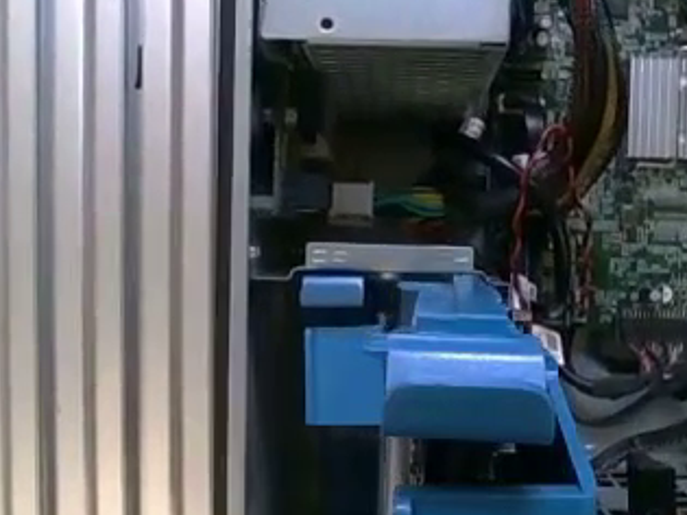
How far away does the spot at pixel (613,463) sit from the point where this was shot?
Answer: 0.359 metres
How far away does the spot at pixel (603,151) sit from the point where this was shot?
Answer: 0.296 metres
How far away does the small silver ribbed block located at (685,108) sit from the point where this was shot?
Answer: 0.349 metres
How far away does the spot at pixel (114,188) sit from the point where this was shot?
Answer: 0.391 metres
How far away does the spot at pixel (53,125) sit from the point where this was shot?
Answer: 0.393 metres
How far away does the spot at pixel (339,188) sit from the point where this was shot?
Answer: 0.278 metres
